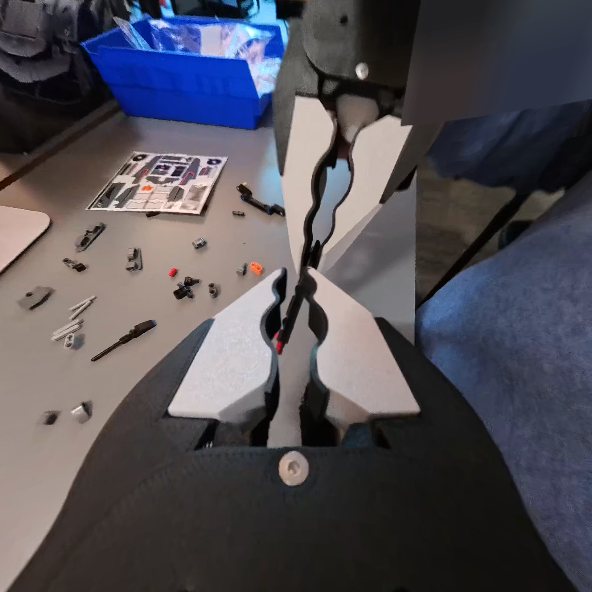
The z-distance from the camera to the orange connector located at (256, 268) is 0.278 m.
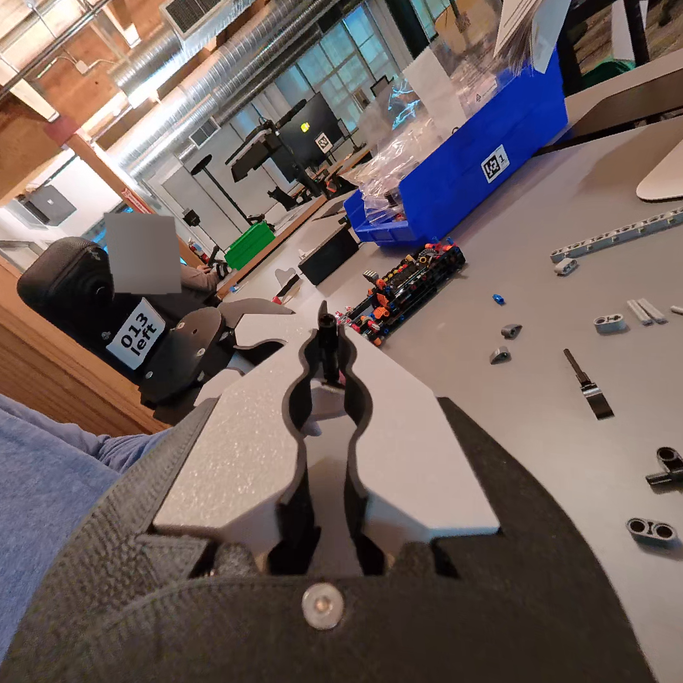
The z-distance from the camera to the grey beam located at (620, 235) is 0.287 m.
